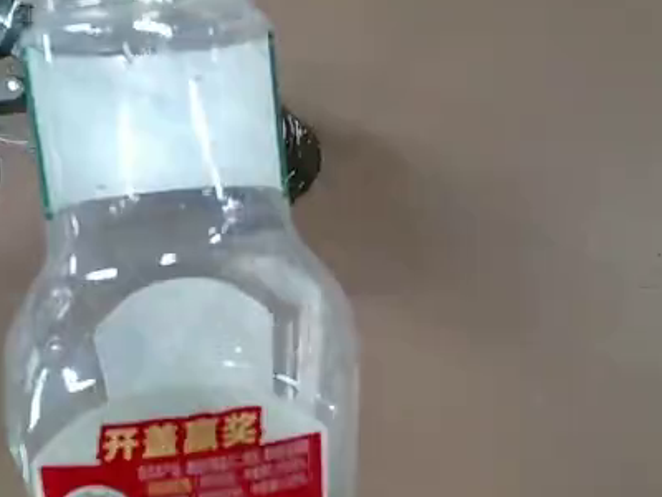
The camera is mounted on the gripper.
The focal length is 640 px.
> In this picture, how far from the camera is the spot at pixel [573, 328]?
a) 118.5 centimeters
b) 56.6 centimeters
b
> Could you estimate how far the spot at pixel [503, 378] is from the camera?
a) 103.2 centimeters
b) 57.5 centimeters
b
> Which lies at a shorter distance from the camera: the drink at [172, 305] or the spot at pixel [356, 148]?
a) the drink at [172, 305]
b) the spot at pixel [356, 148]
a
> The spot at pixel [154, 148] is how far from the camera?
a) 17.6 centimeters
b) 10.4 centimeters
b
